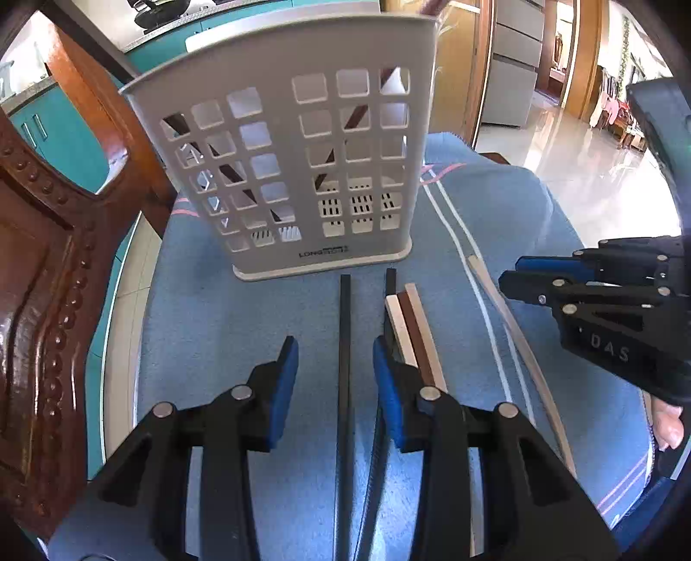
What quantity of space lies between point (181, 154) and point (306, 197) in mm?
71

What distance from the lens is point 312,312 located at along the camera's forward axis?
17.4cm

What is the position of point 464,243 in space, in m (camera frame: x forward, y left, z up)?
(0.187, -0.101, 0.027)

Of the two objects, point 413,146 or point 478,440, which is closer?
point 478,440

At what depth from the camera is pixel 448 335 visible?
154 mm

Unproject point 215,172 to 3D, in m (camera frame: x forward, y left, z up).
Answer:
(0.114, 0.058, 0.052)

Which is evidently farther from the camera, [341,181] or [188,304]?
[188,304]

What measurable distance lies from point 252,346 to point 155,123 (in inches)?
5.60

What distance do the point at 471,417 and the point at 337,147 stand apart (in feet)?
0.39

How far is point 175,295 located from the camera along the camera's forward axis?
170 mm

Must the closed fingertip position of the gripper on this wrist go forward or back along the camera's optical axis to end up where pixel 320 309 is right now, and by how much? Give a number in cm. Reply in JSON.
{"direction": "forward", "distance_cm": 4.4}

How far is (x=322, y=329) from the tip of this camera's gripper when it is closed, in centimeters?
3.6

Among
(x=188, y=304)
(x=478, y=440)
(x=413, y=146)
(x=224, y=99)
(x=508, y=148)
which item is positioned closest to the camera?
(x=478, y=440)

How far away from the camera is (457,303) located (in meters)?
0.17

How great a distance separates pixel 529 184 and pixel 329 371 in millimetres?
241

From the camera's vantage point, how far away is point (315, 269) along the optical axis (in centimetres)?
19.1

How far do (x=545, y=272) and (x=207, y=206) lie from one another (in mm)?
195

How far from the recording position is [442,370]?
0.14 meters

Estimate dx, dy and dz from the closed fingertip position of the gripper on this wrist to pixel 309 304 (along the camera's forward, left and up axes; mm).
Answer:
(47, 17, 17)

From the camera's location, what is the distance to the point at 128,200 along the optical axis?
16.2 centimetres

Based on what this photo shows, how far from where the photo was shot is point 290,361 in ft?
0.34

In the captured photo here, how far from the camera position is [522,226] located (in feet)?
0.59

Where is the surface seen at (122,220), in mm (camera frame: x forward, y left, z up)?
(153, 164, 45)

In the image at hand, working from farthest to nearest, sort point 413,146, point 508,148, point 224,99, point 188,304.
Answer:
point 508,148 > point 188,304 > point 413,146 > point 224,99

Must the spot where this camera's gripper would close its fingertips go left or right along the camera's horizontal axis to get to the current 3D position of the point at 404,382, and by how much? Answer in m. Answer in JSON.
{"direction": "right", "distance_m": 0.024}

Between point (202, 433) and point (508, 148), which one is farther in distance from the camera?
point (508, 148)

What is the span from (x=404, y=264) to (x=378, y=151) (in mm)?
95
